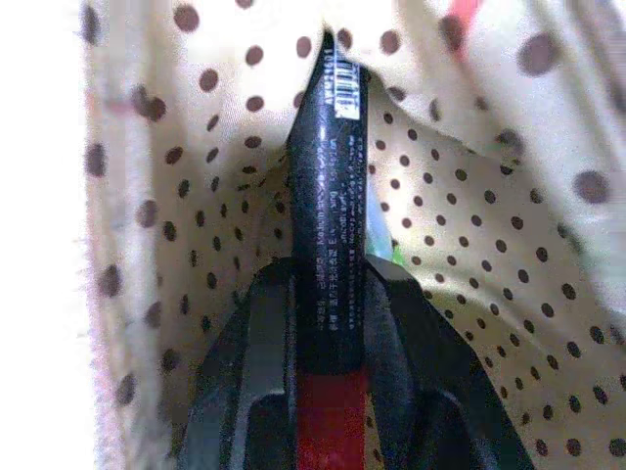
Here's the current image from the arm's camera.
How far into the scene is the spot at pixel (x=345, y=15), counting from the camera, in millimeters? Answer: It's 73 mm away.
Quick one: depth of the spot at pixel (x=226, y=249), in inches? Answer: Approximately 3.9 in.
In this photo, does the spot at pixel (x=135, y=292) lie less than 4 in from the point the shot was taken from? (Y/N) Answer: Y
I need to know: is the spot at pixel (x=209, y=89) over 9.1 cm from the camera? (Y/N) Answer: N
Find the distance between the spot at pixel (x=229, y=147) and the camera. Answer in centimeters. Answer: 8.7 cm or so.
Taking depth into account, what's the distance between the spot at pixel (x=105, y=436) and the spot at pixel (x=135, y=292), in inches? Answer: Approximately 0.9 in.
